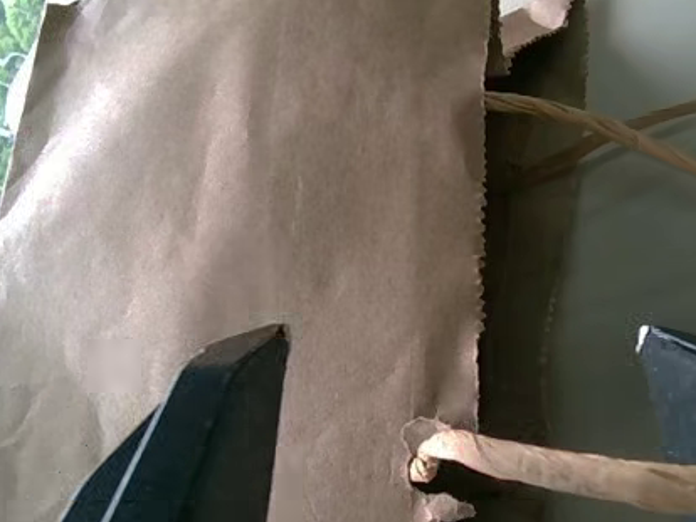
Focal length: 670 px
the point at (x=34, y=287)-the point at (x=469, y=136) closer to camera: point at (x=469, y=136)
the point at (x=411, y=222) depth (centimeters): 14.1
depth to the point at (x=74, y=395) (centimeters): 18.7
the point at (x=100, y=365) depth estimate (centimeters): 18.4
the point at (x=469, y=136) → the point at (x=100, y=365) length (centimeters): 11.6
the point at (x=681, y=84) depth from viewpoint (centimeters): 14.9
